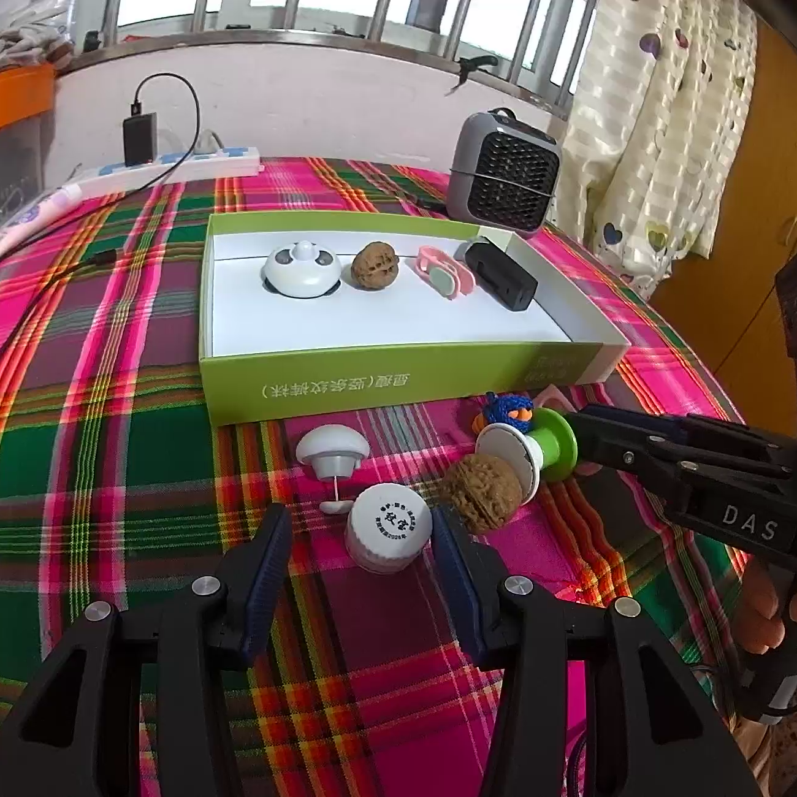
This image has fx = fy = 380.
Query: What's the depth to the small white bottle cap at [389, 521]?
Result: 115 millimetres
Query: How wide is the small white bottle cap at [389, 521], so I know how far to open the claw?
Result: 25 millimetres
